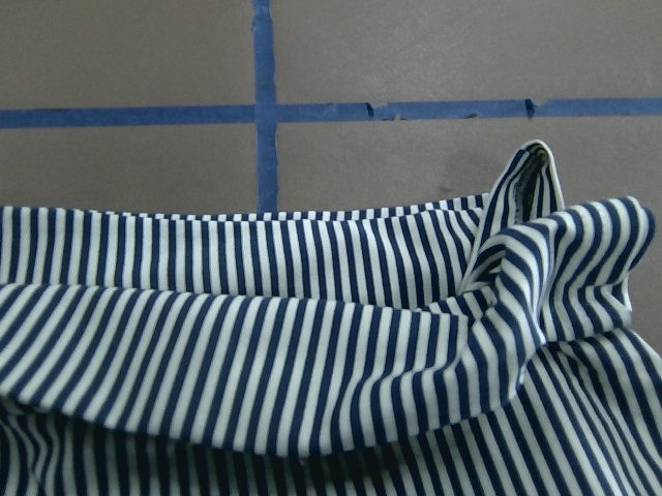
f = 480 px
What is the distance between the camera and the point at [598, 150] in mm? Format: JSON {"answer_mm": 229}
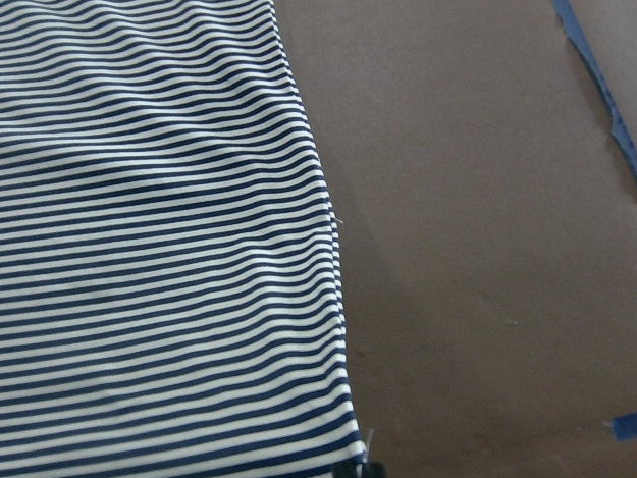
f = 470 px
What is the distance between the camera and the point at [536, 390] in mm? Format: JSON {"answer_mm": 225}
